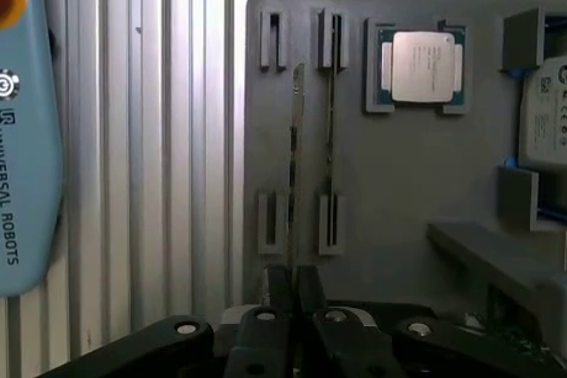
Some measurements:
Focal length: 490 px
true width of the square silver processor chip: 4.3 cm.
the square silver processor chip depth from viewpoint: 29.0 cm.
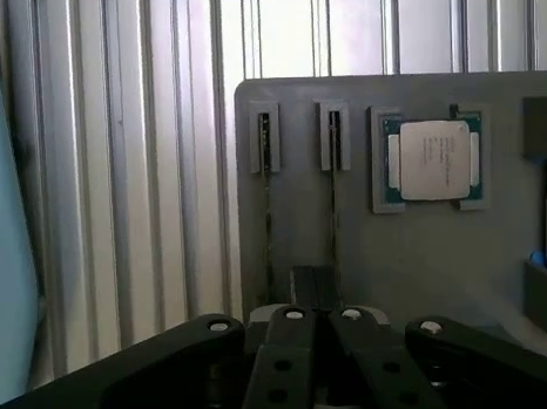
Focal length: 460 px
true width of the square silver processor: 3.8 cm.
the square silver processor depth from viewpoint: 24.5 cm.
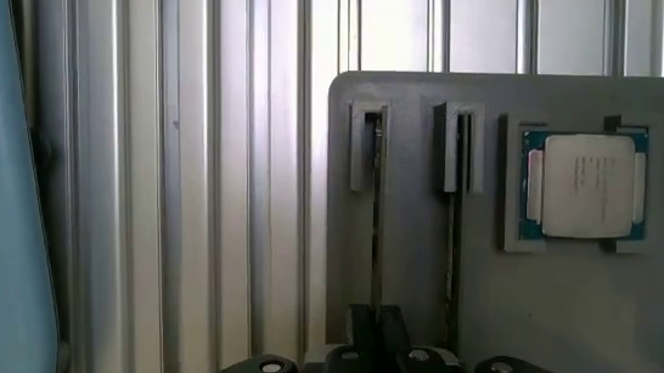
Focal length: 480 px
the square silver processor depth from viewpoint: 19.3 cm.
